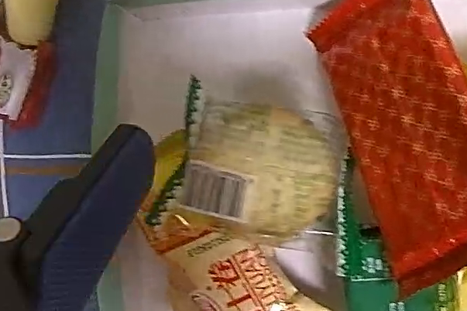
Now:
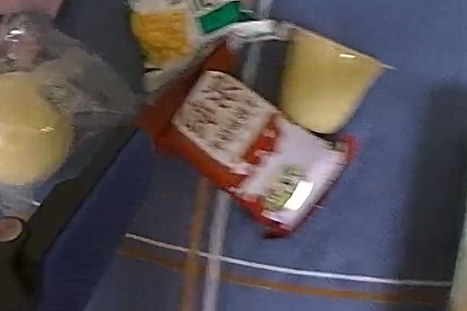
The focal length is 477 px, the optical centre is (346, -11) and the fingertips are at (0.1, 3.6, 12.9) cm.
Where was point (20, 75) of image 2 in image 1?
out of view
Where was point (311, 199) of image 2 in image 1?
[20, 94]
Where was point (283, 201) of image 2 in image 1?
[5, 99]
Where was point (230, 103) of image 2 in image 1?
out of view
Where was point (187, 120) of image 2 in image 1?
out of view
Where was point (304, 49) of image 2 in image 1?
out of view
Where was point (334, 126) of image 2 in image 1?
[37, 38]
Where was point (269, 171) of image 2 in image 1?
out of view
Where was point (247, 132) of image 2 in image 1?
out of view
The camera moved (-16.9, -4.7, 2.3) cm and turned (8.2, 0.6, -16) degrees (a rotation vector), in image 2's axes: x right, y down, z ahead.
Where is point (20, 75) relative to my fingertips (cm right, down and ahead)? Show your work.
In image 1: out of view, so can't triangulate
Depth ≈ 16.6 cm
Right of the camera ≈ -13.9 cm
Down from the camera ≈ 3.6 cm
Offset = (right, down, depth) − fingertips = (-13.9, 3.6, 16.6) − (0.1, 3.6, 12.9) = (-14.0, 0.0, 3.7) cm
Would the fingertips close on that exact spot? no
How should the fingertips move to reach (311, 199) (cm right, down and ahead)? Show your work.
In image 1: (20, 94)
Lens distortion: too large to triangulate
Depth ≈ 16.9 cm
Right of the camera ≈ -1.3 cm
Down from the camera ≈ 8.0 cm
Offset = (right, down, depth) − fingertips = (-1.3, 8.0, 16.9) − (0.1, 3.6, 12.9) = (-1.4, 4.4, 4.0) cm
Would the fingertips close on that exact spot? no
